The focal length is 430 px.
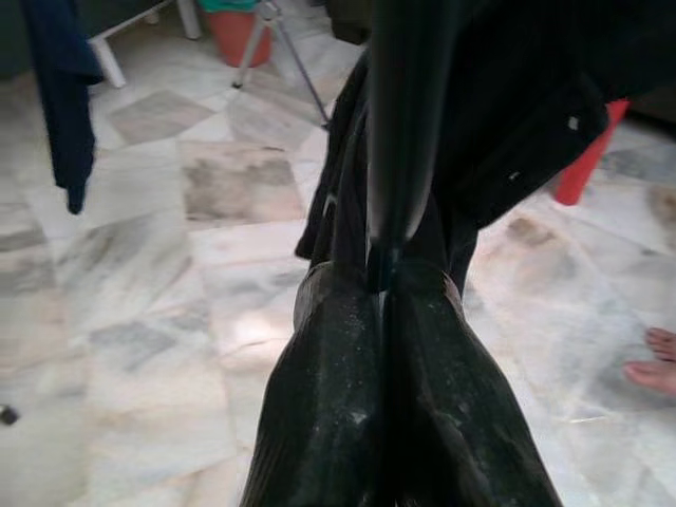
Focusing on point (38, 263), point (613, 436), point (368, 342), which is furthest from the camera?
point (38, 263)

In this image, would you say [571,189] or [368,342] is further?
[571,189]

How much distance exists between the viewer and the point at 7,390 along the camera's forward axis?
851 mm

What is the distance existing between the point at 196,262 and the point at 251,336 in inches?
9.68

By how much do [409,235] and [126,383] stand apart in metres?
0.944

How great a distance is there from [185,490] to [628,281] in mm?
1062

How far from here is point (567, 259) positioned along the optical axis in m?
1.057

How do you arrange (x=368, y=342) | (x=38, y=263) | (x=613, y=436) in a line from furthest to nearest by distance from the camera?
(x=38, y=263)
(x=613, y=436)
(x=368, y=342)

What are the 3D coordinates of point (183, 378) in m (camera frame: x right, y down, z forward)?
(-0.324, 0.255, 0.864)

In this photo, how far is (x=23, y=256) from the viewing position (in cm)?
104.2

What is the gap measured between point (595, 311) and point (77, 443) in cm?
111.5

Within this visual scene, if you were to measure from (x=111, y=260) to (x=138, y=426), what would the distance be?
0.417 metres

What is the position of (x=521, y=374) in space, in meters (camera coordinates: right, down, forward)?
(0.372, 0.254, 0.894)

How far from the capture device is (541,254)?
1066 mm

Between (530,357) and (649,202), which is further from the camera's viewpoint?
(649,202)

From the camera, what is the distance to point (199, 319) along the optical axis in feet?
3.079

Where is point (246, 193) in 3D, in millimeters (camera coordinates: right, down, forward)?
(-260, -160, 1157)

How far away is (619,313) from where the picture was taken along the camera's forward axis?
0.974 m

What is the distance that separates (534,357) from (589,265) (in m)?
0.304

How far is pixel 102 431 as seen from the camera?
31.91 inches

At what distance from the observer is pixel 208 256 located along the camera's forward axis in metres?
1.036

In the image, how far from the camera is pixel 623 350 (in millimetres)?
927
